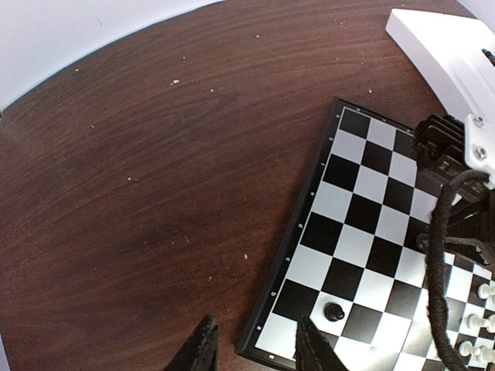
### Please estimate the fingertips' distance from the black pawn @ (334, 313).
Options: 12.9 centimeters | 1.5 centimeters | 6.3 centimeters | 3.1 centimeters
12.9 centimeters

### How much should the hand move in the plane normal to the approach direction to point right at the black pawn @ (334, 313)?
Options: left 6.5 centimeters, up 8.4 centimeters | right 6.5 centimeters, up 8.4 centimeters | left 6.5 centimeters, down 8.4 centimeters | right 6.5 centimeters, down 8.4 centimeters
right 6.5 centimeters, down 8.4 centimeters

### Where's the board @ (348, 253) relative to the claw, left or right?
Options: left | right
right

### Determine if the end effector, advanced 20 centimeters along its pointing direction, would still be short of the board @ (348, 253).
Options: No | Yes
No

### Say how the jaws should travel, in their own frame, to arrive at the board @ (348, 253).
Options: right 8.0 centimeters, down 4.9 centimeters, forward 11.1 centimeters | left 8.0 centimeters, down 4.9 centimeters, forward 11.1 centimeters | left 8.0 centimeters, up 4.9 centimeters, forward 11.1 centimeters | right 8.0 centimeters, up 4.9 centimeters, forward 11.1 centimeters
right 8.0 centimeters, down 4.9 centimeters, forward 11.1 centimeters

